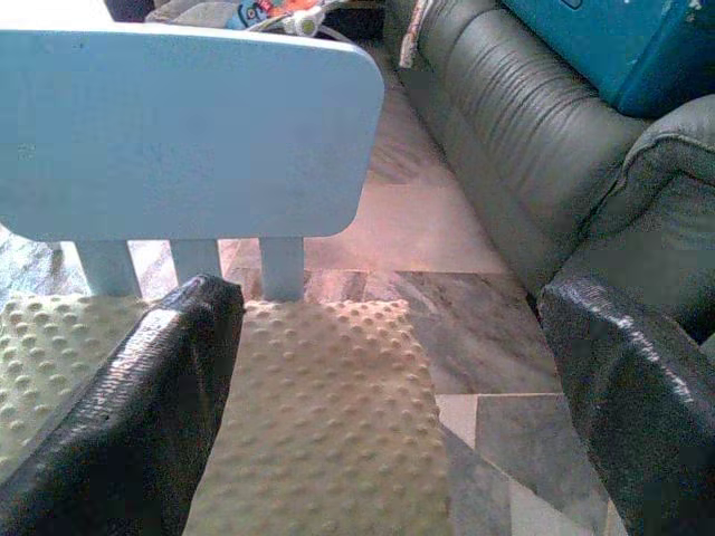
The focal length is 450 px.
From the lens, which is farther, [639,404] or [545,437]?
[545,437]

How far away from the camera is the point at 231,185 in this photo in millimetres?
429

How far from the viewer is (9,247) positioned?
100.2 cm

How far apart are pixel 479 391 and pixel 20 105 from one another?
32.61 inches

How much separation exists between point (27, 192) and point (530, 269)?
846 millimetres

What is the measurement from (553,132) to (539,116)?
0.051 meters

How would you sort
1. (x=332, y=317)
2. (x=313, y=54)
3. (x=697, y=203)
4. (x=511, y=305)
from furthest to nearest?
(x=511, y=305)
(x=697, y=203)
(x=332, y=317)
(x=313, y=54)

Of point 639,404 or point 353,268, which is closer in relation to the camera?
point 639,404

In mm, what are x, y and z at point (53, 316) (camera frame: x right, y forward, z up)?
(-298, 438, -50)

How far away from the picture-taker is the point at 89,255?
0.456 metres

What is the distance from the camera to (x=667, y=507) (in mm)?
66

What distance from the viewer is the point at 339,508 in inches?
14.41

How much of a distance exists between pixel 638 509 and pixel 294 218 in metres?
0.414

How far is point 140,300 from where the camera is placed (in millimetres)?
468

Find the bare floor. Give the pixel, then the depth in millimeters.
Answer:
[502,434], 850 millimeters

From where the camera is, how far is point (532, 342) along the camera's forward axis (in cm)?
98.2

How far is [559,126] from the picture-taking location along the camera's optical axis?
0.770 metres

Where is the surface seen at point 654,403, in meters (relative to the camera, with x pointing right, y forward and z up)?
(0.043, 0.067, -0.020)
